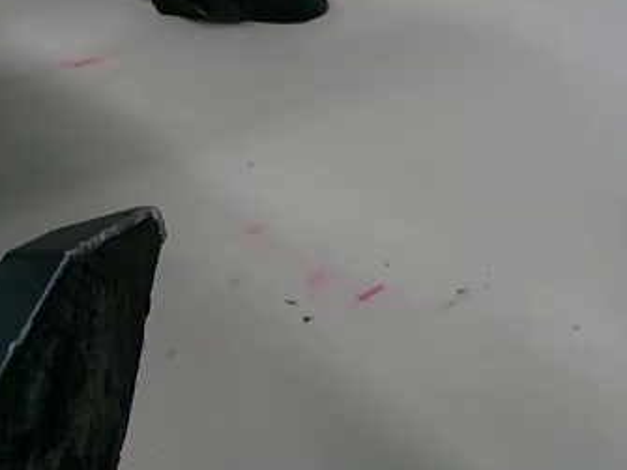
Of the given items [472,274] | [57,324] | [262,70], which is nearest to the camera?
[57,324]

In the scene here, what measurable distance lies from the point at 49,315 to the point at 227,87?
30.7 centimetres

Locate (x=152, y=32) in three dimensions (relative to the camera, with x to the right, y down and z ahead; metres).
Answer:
(-0.093, -0.116, 0.414)

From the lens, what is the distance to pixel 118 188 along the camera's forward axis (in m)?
0.297

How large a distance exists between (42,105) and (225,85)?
0.288 feet

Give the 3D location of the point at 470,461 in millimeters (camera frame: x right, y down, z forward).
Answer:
(42, 61, 199)

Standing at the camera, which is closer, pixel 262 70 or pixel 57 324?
pixel 57 324

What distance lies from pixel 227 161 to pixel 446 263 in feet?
0.349

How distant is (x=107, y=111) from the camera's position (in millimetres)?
344

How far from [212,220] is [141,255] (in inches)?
7.37

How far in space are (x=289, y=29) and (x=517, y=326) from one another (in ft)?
0.825

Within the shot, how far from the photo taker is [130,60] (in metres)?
0.385

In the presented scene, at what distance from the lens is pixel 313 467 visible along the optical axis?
198 mm

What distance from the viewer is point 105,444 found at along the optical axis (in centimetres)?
8.2

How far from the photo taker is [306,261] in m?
0.263

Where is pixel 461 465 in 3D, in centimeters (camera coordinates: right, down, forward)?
(4.0, 6.1, 19.9)

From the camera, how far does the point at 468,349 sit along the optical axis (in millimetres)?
231

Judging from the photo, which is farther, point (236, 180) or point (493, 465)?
point (236, 180)

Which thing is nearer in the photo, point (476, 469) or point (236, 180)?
point (476, 469)

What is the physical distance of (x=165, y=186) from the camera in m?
0.297

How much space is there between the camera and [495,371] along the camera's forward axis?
22.4 cm

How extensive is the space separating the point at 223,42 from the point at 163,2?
0.175 ft

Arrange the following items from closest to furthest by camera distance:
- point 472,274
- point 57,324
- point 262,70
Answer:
point 57,324, point 472,274, point 262,70
